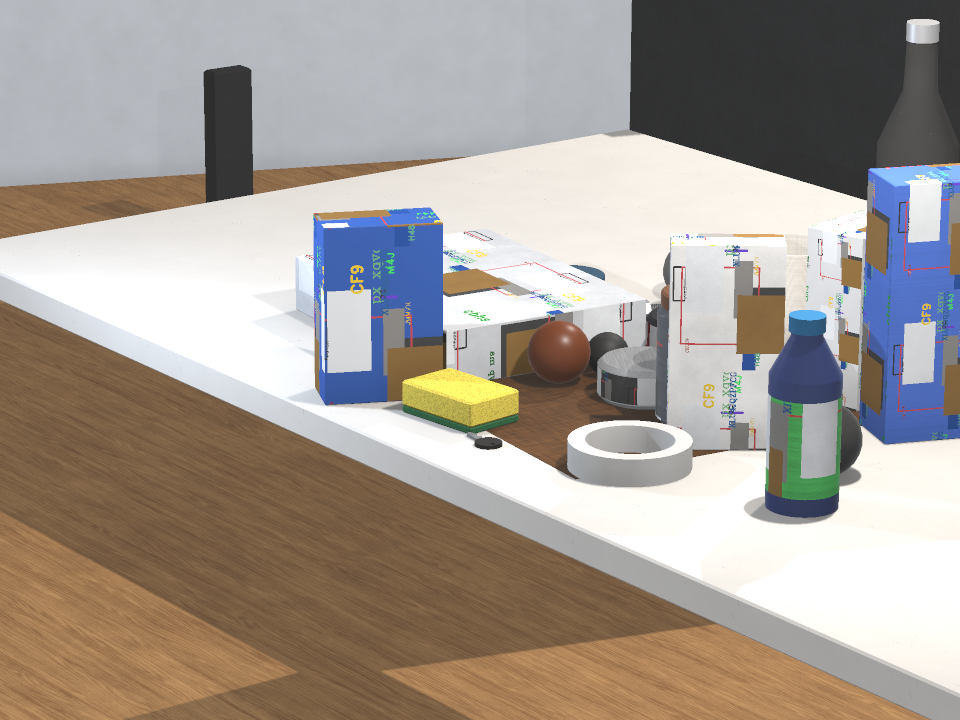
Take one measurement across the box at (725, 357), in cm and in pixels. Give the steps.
Actual size ≈ 18.5 cm
Edges: (724, 449), (728, 234)
Size in the image = √((728 - 724)² + (449 - 234)²) = 215 px
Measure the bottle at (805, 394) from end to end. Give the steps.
Actual size ≈ 16.8 cm
Edges: (801, 517), (808, 310)
Size in the image = √((808 - 801)² + (517 - 310)²) = 207 px
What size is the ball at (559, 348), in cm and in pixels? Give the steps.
Actual size ≈ 5.6 cm
Edges: (559, 320), (559, 383)
Size in the image = 383 - 320 = 63 px
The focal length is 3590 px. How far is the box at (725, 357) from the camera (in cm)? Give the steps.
Depth = focal length · actual size / size in the image = 3590 · 18.5 / 215 = 308.9 cm
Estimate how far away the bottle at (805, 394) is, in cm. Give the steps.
Depth = focal length · actual size / size in the image = 3590 · 16.8 / 207 = 291.4 cm
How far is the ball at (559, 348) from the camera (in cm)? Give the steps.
Depth = focal length · actual size / size in the image = 3590 · 5.6 / 63 = 319.1 cm
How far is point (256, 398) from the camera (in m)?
3.232
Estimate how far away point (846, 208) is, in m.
3.841
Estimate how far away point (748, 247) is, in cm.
300.5
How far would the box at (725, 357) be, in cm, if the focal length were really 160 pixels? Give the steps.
Depth = focal length · actual size / size in the image = 160 · 18.5 / 215 = 13.8 cm
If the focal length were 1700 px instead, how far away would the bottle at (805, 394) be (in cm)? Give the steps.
Depth = focal length · actual size / size in the image = 1700 · 16.8 / 207 = 138.0 cm
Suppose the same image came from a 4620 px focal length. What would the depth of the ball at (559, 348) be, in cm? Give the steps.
Depth = focal length · actual size / size in the image = 4620 · 5.6 / 63 = 410.7 cm
